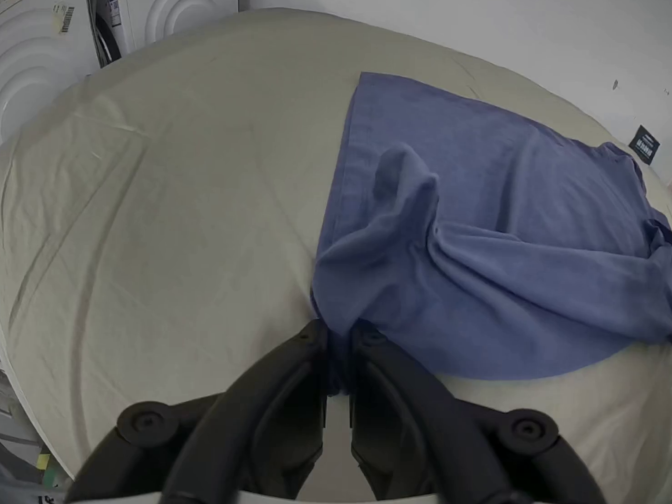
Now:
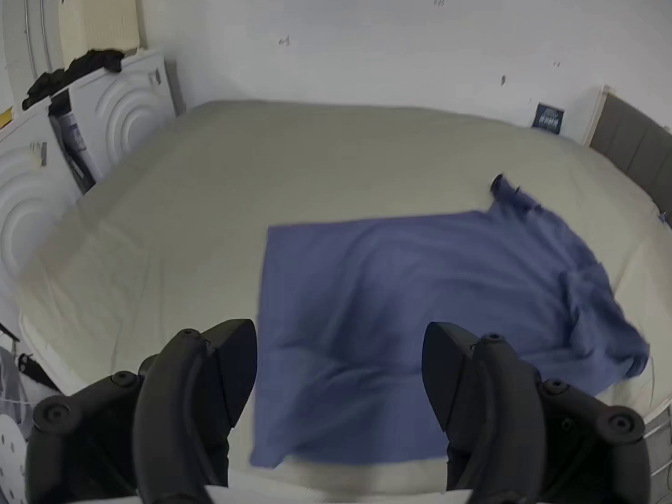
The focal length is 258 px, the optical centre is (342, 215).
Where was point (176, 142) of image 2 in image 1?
[230, 29]
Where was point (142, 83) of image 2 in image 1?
out of view
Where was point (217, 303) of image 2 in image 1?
[209, 239]
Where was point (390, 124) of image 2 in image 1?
[501, 78]
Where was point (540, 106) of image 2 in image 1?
[641, 128]
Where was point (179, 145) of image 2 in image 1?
[234, 31]
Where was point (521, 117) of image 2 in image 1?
[620, 131]
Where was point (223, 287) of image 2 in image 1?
[232, 209]
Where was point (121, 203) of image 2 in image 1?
[135, 75]
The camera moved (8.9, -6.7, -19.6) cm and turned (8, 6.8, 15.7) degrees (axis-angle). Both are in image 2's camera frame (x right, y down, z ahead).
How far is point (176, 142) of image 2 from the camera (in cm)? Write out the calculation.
Match in image 1: (230, 29)
Lens distortion: too large to triangulate
Depth by eye ≈ 73.8 cm
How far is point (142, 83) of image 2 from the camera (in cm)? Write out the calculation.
Match in image 1: out of view, so can't triangulate
Depth by eye ≈ 80.0 cm
